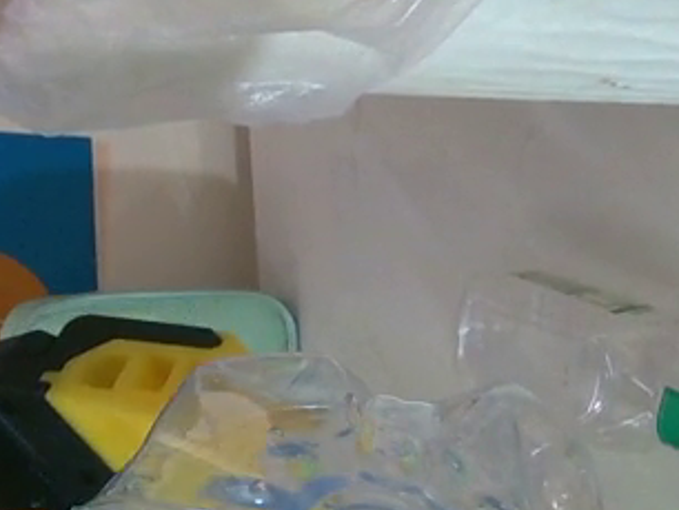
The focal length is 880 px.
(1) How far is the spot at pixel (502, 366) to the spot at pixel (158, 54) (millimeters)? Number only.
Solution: 279
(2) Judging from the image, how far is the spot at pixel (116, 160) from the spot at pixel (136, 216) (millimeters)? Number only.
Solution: 55
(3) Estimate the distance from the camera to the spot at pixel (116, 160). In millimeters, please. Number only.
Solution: 819
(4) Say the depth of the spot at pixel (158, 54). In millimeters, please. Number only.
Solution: 172
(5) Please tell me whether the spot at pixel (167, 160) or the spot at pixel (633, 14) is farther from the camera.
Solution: spot at pixel (167, 160)
